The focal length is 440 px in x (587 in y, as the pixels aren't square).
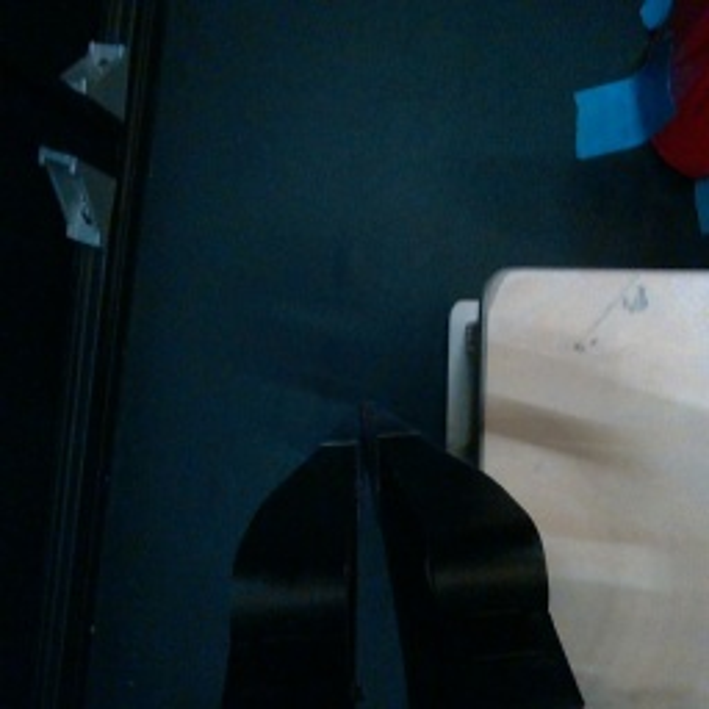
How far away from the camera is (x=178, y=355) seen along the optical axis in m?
0.26

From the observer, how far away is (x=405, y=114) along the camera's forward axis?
232 mm

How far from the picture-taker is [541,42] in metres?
0.22

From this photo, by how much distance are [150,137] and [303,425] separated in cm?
15.6

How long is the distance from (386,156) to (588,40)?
11.0cm

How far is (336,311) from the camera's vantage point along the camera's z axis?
240 millimetres

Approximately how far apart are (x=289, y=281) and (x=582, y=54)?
17.6 cm

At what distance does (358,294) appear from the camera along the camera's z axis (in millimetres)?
238

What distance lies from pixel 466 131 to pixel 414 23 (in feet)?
0.17

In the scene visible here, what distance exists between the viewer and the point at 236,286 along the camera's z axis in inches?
9.79

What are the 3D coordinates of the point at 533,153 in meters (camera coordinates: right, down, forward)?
(0.092, -0.078, 0.222)

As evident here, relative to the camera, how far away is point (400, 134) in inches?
9.17

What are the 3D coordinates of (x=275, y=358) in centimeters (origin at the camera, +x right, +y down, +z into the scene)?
(-4.5, 0.1, 24.6)

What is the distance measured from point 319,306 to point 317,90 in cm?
9.0

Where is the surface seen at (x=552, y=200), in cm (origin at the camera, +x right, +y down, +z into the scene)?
(10.2, -6.0, 22.1)

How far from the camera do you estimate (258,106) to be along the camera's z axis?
0.802 ft

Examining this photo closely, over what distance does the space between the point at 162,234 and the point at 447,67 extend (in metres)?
0.18

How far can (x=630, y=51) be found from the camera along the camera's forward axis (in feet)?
0.70
